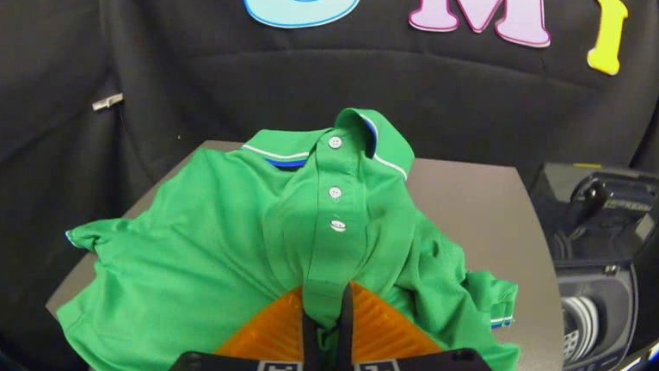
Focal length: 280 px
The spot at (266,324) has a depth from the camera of 4.0 in.
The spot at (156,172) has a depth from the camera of 34.8 in.
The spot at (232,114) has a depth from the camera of 29.4 in.
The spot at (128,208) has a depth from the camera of 32.9 in.
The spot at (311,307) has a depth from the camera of 4.7 in.
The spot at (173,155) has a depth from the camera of 34.2 in.
